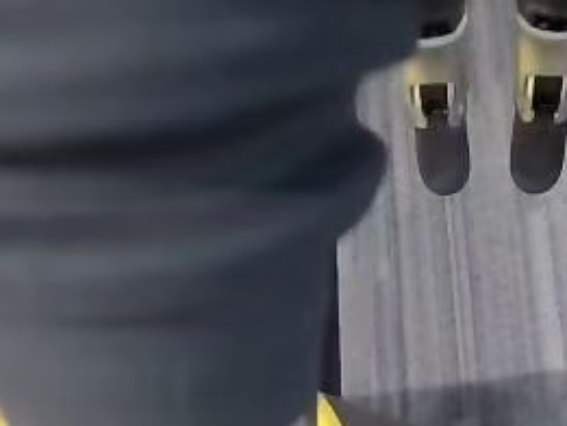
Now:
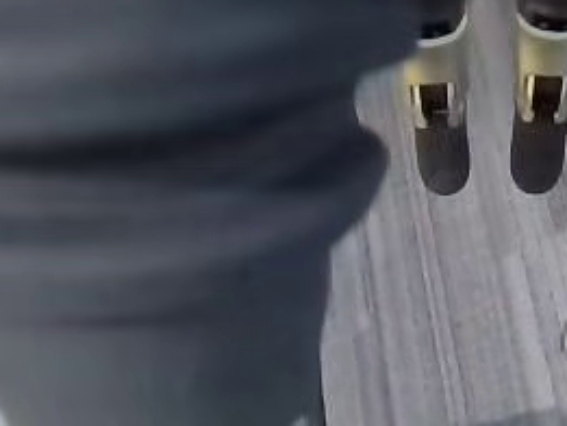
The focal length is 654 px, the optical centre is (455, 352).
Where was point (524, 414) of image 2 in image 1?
[534, 373]
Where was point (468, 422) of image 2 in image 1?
[478, 377]
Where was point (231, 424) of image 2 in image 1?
on the gripper
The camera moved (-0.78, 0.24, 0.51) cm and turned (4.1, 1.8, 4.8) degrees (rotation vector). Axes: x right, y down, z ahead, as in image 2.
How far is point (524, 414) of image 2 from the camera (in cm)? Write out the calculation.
In image 1: (534, 373)
Lens distortion: small
With the camera's turn undone = (534, 373) rotated by (-4.1, -1.8, -4.8) degrees = (517, 414)
Parallax in x = 517 - 524 = -7 px, too small to triangulate
Estimated depth ≈ 72.5 cm
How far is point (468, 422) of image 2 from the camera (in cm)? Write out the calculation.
In image 1: (478, 377)
Lens distortion: small
With the camera's turn undone = (478, 377) rotated by (-4.1, -1.8, -4.8) degrees = (462, 423)
Parallax in x = 462 - 468 = -6 px, too small to triangulate
Estimated depth ≈ 75.9 cm
